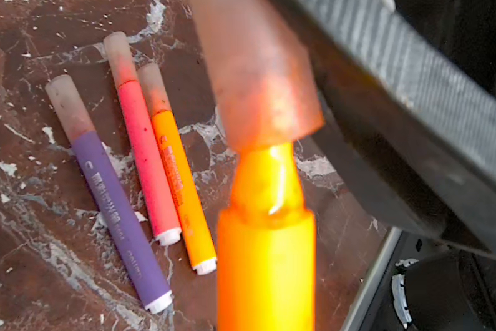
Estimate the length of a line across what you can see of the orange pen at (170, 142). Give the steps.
Physical span ~ 13.3 cm
Endpoints: (148, 64), (207, 273)
Span in pixels = sqrt((207 - 148)**2 + (273 - 64)**2) = 217 px
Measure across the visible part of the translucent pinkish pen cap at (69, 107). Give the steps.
Physical span ~ 3.4 cm
Endpoints: (55, 78), (82, 134)
Span in pixels = sqrt((82 - 55)**2 + (134 - 78)**2) = 62 px
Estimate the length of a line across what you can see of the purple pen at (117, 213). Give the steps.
Physical span ~ 13.3 cm
Endpoints: (55, 79), (162, 310)
Span in pixels = sqrt((162 - 55)**2 + (310 - 79)**2) = 255 px
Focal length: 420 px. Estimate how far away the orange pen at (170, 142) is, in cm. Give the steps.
Depth = focal length * physical span / span in pixels = 420 * 13.3 / 217 = 25.7 cm
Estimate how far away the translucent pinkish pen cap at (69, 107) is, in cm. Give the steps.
Depth = focal length * physical span / span in pixels = 420 * 3.4 / 62 = 23.0 cm
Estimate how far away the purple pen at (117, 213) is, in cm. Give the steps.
Depth = focal length * physical span / span in pixels = 420 * 13.3 / 255 = 21.9 cm
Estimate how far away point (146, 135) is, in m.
0.259
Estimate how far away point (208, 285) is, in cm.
25.2
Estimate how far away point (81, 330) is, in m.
0.200
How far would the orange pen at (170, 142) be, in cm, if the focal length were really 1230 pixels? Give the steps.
Depth = focal length * physical span / span in pixels = 1230 * 13.3 / 217 = 75.4 cm
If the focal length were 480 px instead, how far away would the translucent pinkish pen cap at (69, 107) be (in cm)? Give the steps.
Depth = focal length * physical span / span in pixels = 480 * 3.4 / 62 = 26.3 cm
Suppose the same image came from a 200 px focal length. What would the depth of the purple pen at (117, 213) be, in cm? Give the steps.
Depth = focal length * physical span / span in pixels = 200 * 13.3 / 255 = 10.4 cm
